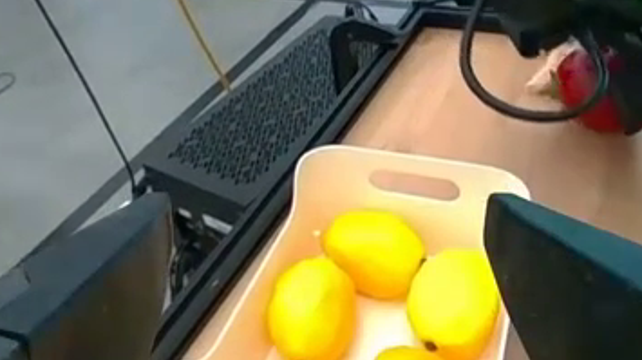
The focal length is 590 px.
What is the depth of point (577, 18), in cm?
37.1
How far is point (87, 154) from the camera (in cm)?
206.1
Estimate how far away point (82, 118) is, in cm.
227.6
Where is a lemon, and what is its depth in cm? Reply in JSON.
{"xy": [371, 241], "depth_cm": 35.6}
